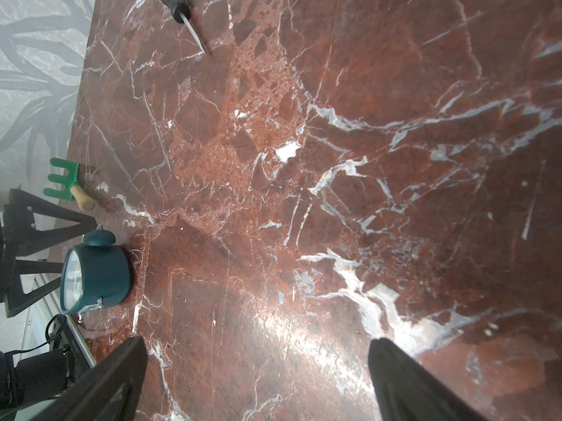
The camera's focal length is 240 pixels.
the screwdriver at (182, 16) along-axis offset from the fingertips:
10.8 inches
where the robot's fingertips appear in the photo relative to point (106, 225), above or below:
below
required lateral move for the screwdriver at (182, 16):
left
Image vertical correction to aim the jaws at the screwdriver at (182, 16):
up
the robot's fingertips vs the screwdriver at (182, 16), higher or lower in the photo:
lower
